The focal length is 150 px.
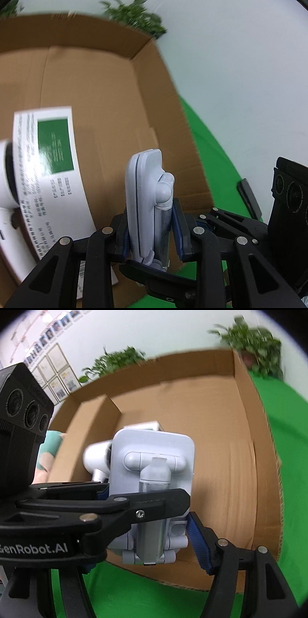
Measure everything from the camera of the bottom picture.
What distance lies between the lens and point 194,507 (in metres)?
0.164

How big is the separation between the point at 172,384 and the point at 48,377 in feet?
5.658

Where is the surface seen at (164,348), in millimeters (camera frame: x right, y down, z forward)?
(84, -838, 795)

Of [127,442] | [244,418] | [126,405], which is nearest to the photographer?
[127,442]

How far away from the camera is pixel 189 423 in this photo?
0.219 m

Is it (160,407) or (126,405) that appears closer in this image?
(160,407)

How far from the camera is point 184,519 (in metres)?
0.106

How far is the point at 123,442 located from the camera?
0.095 metres

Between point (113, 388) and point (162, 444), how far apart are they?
32.4cm

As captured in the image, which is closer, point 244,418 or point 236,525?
point 236,525

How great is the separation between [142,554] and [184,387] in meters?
0.288

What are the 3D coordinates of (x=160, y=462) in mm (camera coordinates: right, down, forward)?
(4, -1, 91)

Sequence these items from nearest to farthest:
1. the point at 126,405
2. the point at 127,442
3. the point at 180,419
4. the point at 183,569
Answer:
the point at 127,442, the point at 183,569, the point at 180,419, the point at 126,405

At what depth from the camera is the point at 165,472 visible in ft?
0.293

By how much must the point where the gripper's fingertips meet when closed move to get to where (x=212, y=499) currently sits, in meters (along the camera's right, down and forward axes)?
(0.074, -0.002, 0.032)

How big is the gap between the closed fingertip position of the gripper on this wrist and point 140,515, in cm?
6.2

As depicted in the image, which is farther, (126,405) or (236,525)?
(126,405)

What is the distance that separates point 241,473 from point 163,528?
0.126 m

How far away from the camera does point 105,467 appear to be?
198mm

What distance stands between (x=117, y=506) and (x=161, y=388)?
0.295m

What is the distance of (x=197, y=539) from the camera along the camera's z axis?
0.083 meters

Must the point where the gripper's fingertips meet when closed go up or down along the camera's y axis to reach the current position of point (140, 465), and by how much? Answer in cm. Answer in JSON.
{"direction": "up", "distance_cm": 4.3}

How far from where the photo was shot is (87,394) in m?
0.368

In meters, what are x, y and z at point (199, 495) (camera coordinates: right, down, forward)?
(0.056, 0.038, 0.168)

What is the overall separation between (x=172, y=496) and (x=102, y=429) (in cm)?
21.9

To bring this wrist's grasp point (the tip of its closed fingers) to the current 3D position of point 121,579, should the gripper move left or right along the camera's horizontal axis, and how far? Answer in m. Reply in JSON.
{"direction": "left", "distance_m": 0.039}

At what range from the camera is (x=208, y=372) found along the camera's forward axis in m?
0.247
